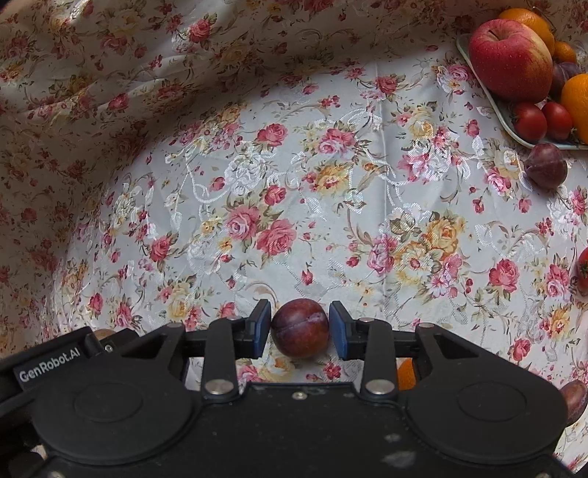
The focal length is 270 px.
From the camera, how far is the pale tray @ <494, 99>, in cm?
16.7 centimeters
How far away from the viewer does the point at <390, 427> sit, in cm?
4.3 centimeters
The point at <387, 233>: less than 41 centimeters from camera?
Yes
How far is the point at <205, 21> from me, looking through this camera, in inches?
6.3 inches
